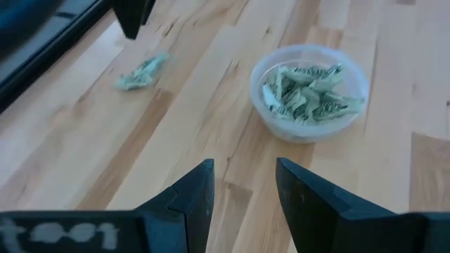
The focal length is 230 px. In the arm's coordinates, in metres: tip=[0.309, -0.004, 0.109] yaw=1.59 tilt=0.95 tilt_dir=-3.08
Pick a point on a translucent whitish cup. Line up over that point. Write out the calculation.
Translucent whitish cup: at (297, 55)
Going straight down, the gripper lands at: (246, 222)
Offset right in the image ~ 0.062 m
Offset up in the image ~ 0.155 m
Image right, in the arm's axes = (cos(yaw), sin(yaw)) = (cos(1.59), sin(1.59)) = (-0.019, 1.000)
Image up, in the arm's axes = (-sin(yaw), cos(yaw)) = (-1.000, -0.019)
Move = offset right * image right + offset up * image up = 0.062 * (-0.019, 1.000) + 0.155 * (-1.000, -0.019) = (-0.156, 0.059) m
New position = tip + move = (0.309, -0.004) + (-0.156, 0.059) = (0.153, 0.055) m
Distance to move = sqrt((-0.156)**2 + 0.059**2) = 0.167 m
Lined up before moving (within 0.02 m)? 0.167 >= 0.02, so no
